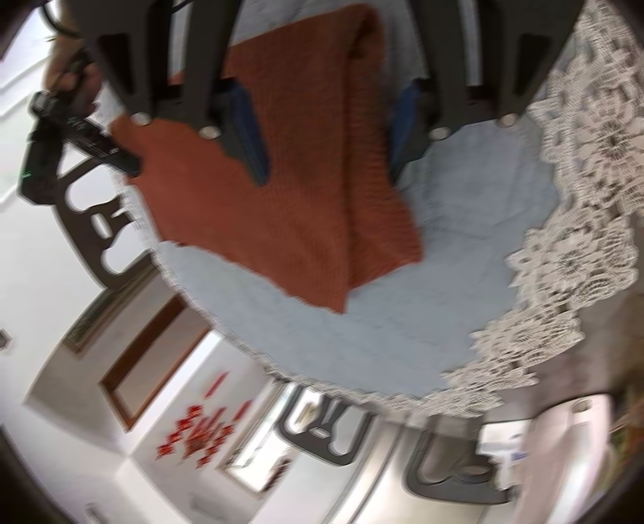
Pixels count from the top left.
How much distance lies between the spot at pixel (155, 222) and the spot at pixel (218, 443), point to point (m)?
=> Approx. 3.556 metres
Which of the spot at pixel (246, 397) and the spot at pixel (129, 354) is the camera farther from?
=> The spot at pixel (246, 397)
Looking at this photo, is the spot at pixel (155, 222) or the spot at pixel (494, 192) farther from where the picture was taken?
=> The spot at pixel (155, 222)
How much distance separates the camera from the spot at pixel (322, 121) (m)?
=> Approx. 0.105 metres
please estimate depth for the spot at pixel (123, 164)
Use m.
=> Approx. 0.186 metres
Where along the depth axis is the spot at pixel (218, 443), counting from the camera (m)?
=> Approx. 2.312 metres
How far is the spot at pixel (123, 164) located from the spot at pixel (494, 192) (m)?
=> Approx. 0.316 metres
